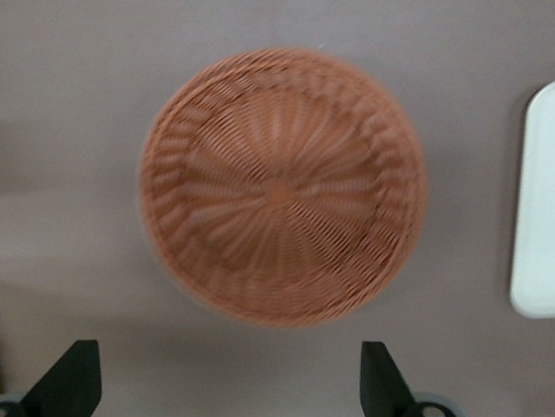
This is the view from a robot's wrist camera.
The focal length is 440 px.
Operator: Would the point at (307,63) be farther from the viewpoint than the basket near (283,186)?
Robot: No
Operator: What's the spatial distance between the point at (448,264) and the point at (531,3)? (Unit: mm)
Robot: 285 mm
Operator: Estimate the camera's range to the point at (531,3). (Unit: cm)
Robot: 44.3 cm
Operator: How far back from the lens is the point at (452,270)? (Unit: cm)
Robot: 52.2 cm
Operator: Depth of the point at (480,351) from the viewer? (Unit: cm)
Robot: 54.9 cm
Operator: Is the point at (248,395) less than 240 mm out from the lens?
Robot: No
